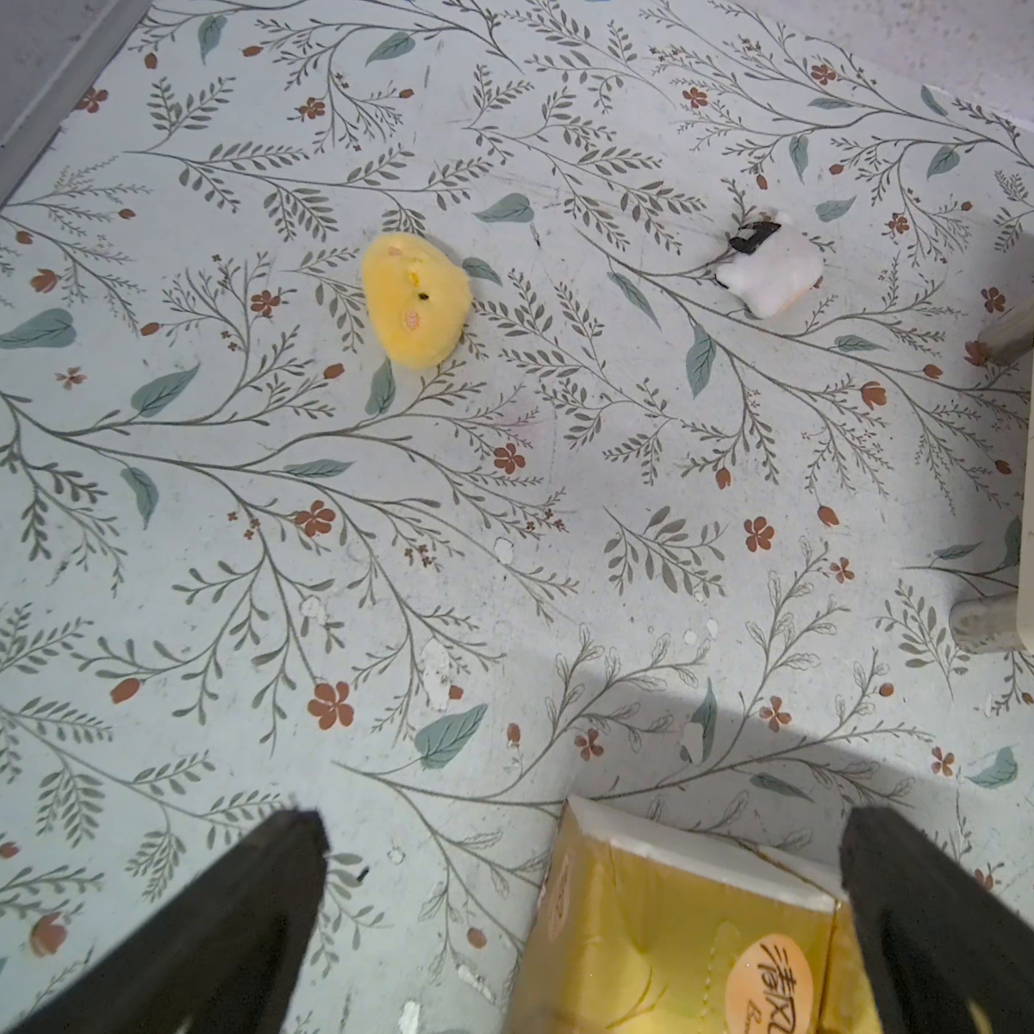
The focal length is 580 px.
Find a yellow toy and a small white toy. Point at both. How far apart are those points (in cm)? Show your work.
Yellow toy: at (417, 289), depth ≈ 26.1 cm
Small white toy: at (773, 267), depth ≈ 29.5 cm
Difference across the image ≈ 17.2 cm
Depth difference = 29.5 - 26.1 = 3.4 cm
Straight-line distance = sqrt(difference across the image^2 + depth difference^2) = sqrt(17.2^2 + 3.4^2) = 17.5 cm
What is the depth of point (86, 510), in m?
0.244
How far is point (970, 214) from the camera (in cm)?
35.3
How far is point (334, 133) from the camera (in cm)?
30.7
